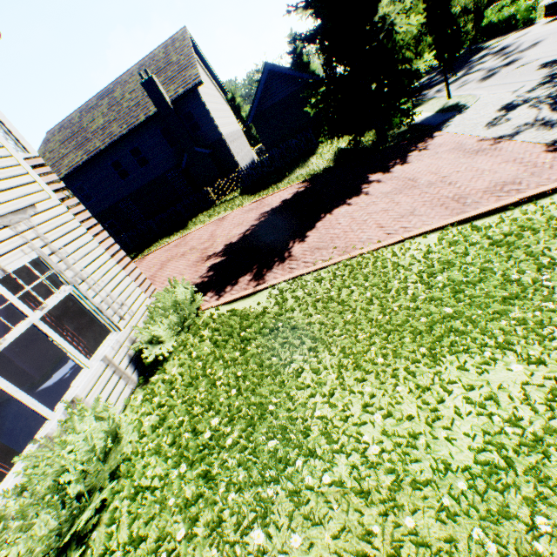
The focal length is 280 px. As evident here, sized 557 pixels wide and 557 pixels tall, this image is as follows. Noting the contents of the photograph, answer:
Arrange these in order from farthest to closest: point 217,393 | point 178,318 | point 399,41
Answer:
point 399,41
point 178,318
point 217,393

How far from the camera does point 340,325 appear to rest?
16.4 ft

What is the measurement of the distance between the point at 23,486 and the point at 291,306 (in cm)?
457

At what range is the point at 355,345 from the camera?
4.40 metres

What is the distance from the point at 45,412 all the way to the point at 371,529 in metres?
4.36

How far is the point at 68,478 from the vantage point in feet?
10.4

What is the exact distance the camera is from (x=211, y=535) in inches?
104

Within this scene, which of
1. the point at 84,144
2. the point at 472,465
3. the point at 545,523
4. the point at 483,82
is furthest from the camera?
the point at 84,144

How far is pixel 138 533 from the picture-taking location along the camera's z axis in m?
2.71

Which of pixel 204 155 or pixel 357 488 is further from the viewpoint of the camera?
pixel 204 155

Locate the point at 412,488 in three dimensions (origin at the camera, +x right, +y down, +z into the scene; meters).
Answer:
(1.28, 2.01, 2.66)

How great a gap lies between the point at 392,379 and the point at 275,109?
21.1 metres

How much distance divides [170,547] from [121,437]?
1.92m

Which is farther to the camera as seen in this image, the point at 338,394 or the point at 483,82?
the point at 483,82

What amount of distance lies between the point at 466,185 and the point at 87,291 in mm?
9591

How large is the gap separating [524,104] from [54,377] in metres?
18.8

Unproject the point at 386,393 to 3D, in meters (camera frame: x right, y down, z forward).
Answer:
(1.40, 1.49, 3.59)

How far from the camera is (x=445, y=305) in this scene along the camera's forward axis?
440 centimetres

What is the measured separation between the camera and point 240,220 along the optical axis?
45.5 ft

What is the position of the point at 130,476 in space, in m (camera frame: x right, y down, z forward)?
(-1.86, 2.49, 3.50)

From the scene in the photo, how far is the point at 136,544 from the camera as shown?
8.77ft

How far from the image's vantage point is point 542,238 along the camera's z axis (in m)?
4.90

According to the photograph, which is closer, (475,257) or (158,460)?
(158,460)
